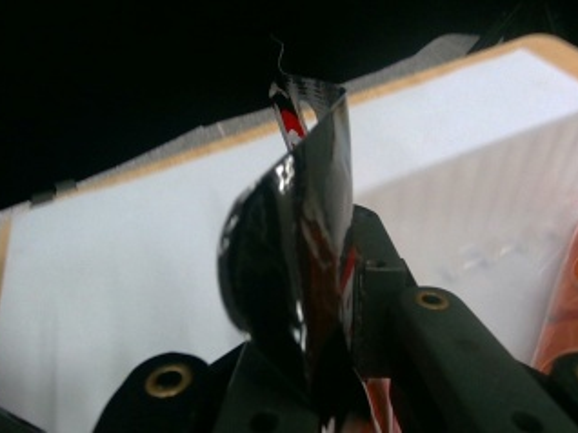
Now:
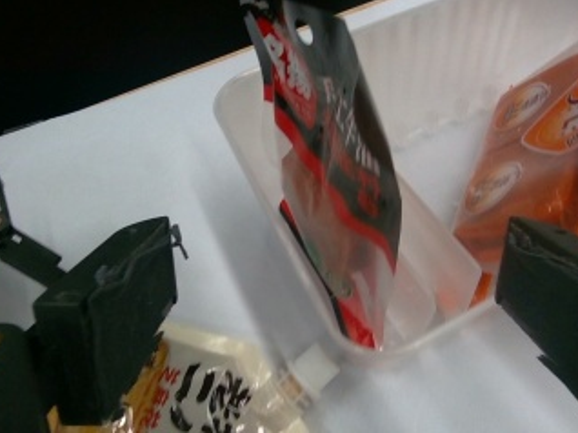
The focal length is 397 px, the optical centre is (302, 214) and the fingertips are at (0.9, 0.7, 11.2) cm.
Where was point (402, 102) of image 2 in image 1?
[461, 234]
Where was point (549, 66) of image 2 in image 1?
out of view
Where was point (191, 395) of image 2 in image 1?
out of view
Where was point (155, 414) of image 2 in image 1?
out of view
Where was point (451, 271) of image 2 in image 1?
out of view
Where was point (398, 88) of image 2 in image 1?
[458, 222]
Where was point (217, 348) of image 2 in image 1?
out of view
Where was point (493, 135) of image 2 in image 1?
[571, 287]
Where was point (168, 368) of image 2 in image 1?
out of view
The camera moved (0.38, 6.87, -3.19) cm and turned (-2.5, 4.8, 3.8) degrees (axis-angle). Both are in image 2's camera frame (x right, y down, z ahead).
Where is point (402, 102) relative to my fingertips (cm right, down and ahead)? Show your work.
Match in image 1: (461, 234)
Lens distortion: small
Without the rotation = (461, 234) rotated by (2.5, -4.8, -3.8) degrees = (424, 207)
Disparity in y = 207 - 102 = 105 px
Pixels from centre = 207 - 214 = -7 px
Depth = (focal length * move down - pixels from centre * move ahead) / disparity = (397 * 6.87 - (-7) * (-3.19)) / 105 = (2727.39 - 22.33) / 105 = 2705.06 / 105 = 25.8 cm
Right of the camera = (x - centre x) * depth / focal length = (402 - 302) * 25.8 / 397 = 6.5 cm
Down from the camera = (y - centre y) * depth / focal length = (102 - 214) * 25.8 / 397 = -7.3 cm
Offset = (right, down, depth) - fingertips = (6.5, -7.3, 25.8) - (0.9, 0.7, 11.2) = (5.6, -8.0, 14.6) cm
Between the fingers? no
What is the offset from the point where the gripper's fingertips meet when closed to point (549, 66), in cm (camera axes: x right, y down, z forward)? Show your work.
Match in image 1: out of view, so can't triangulate
Estimated depth ~ 23.5 cm
Right of the camera ~ 14.8 cm
Down from the camera ~ -8.8 cm
Offset = (right, down, depth) - fingertips = (14.8, -8.8, 23.5) - (0.9, 0.7, 11.2) = (13.9, -9.5, 12.3) cm
Between the fingers? no
